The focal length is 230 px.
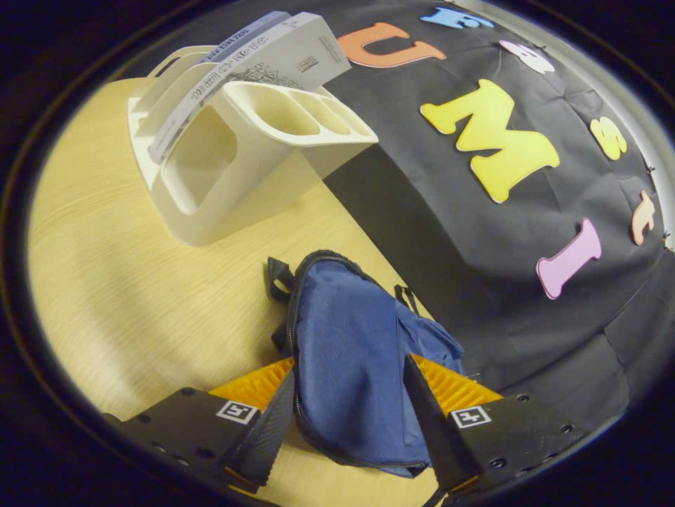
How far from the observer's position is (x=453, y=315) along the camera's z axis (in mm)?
643

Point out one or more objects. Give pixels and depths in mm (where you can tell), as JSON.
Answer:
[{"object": "blue fabric schoolbag", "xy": [361, 366]}, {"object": "cream bookshelf", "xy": [226, 177], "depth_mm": 146}]

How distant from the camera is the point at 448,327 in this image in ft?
2.179

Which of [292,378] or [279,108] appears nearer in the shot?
[292,378]

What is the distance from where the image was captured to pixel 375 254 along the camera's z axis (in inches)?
24.12

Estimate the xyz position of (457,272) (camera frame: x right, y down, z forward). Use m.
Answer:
(0.335, 0.053, 0.585)

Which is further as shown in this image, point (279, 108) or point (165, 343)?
point (279, 108)

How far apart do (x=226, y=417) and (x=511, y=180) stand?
2.345ft

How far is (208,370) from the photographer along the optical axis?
0.430 feet

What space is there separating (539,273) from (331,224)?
0.604m

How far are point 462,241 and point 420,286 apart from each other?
0.663 ft

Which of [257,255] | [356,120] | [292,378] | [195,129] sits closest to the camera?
[292,378]

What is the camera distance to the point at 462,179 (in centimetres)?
51.0

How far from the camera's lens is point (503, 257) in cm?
51.8

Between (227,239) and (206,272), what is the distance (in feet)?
0.183

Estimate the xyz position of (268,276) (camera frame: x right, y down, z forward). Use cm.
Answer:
(-7.6, 2.7, 24.6)

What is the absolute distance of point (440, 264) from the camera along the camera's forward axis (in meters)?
0.598

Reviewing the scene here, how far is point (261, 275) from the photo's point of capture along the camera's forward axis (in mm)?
240
